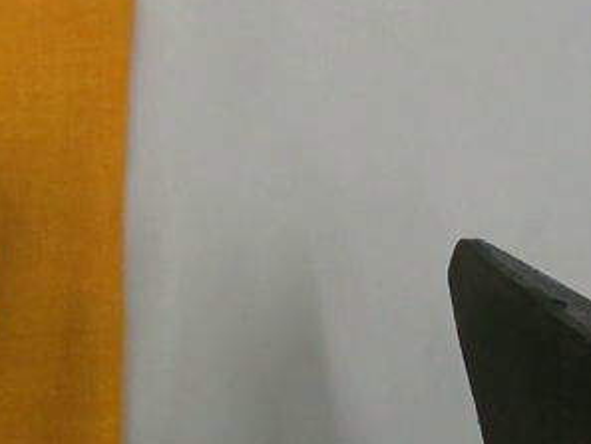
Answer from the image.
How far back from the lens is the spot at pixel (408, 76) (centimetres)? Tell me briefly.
The camera sees the spot at pixel (408, 76) at a depth of 27.3 cm.
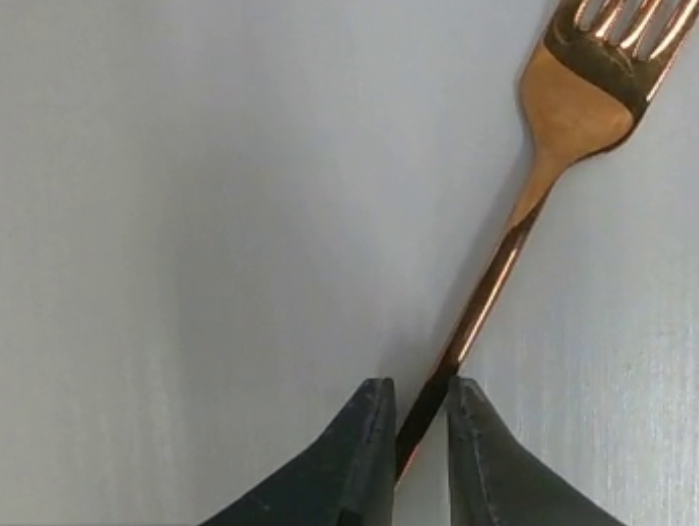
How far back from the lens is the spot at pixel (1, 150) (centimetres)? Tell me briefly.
The camera sees the spot at pixel (1, 150) at a depth of 15.4 cm.
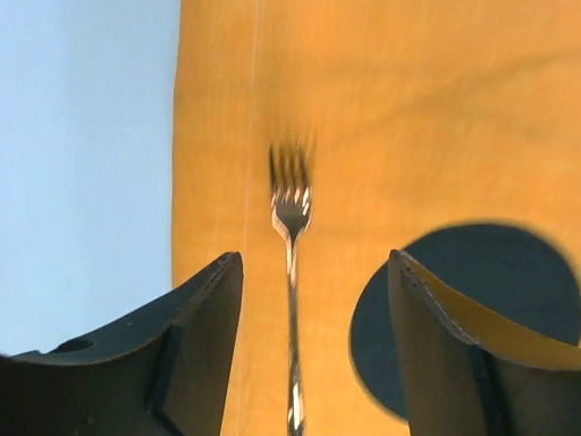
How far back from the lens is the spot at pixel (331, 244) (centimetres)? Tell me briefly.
The camera sees the spot at pixel (331, 244) at a depth of 27.4 cm.
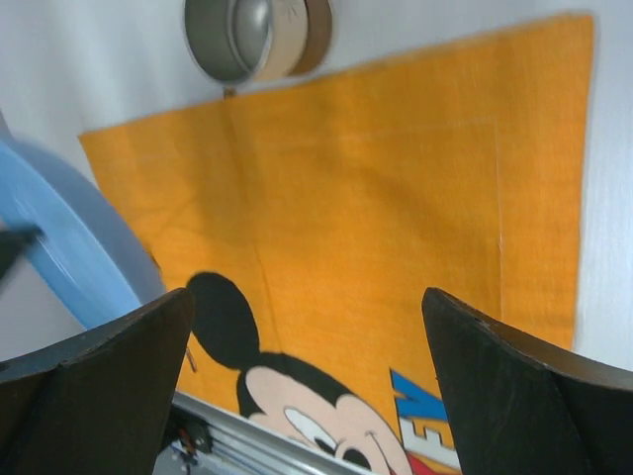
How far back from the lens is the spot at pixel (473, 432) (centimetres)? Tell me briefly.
The camera sees the spot at pixel (473, 432) at a depth of 10.4 cm.
